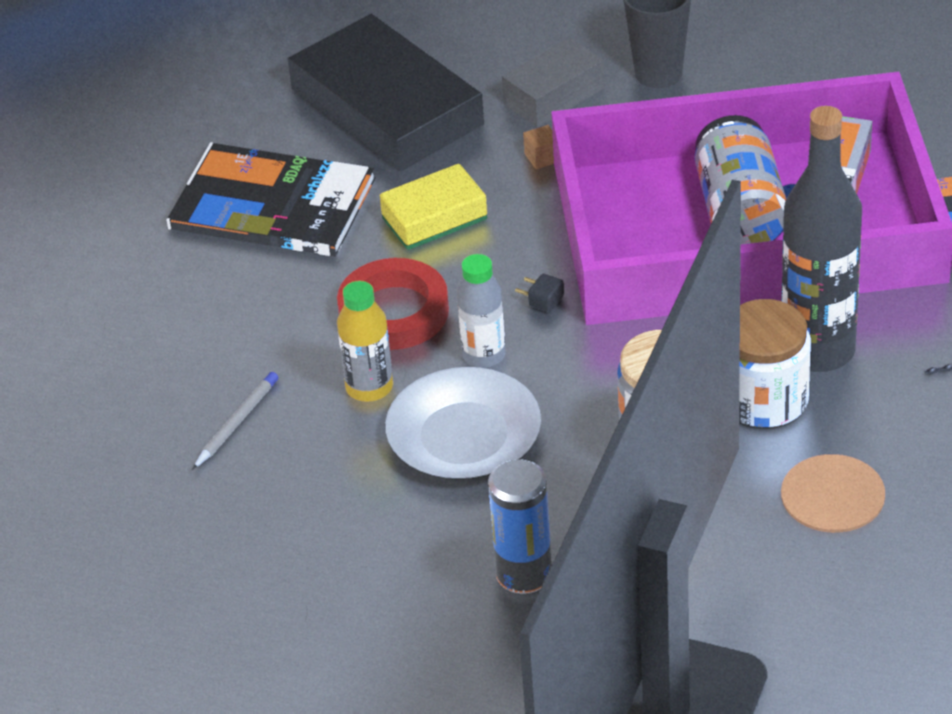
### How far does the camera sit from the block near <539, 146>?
About 3.09 m.

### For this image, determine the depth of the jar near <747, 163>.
About 2.96 m.

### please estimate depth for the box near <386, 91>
About 3.15 m.

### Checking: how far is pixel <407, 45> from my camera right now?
About 3.21 m.

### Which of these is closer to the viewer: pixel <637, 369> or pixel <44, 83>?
Pixel <637, 369>.

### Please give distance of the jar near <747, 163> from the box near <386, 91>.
About 0.43 m.

